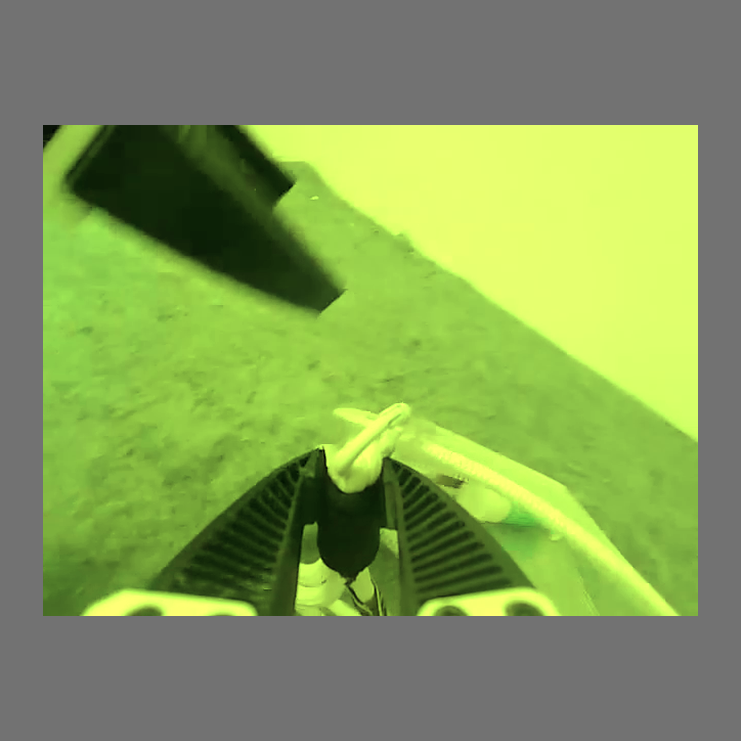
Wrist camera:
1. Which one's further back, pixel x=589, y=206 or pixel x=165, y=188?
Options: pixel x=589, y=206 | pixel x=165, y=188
pixel x=589, y=206
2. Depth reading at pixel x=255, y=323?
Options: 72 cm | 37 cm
37 cm
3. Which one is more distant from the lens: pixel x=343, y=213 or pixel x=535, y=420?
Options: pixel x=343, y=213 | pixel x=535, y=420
pixel x=343, y=213
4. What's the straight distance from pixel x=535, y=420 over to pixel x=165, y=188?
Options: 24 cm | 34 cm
34 cm
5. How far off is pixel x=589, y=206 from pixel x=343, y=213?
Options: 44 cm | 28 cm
28 cm
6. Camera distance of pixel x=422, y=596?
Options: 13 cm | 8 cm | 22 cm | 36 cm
8 cm
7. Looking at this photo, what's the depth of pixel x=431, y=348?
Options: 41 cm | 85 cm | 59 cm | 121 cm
41 cm
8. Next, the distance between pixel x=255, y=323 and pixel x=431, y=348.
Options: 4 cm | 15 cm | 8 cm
15 cm
